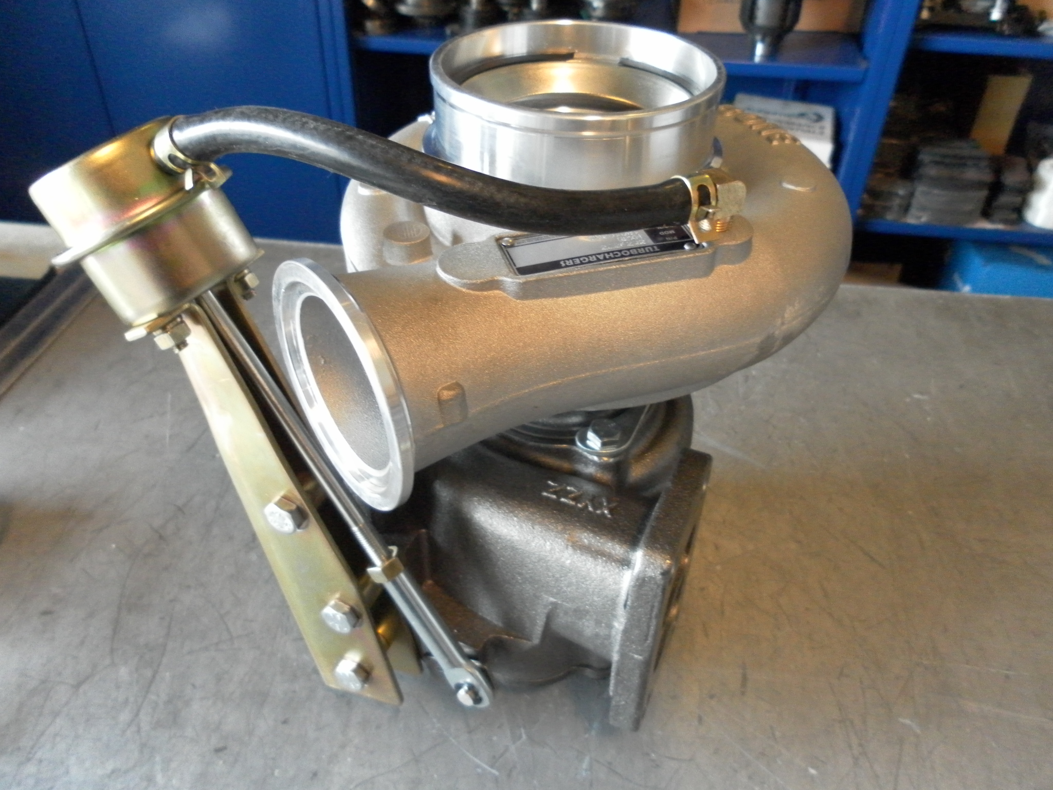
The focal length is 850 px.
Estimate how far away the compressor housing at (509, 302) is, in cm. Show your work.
Edges: (293, 385), (833, 176)
True size ~ 22.0 cm
Size in the image = sqrt((833 - 293)**2 + (385 - 176)**2) = 579 px
Depth = focal length * true size / size in the image = 850 * 22.0 / 579 = 32.3 cm
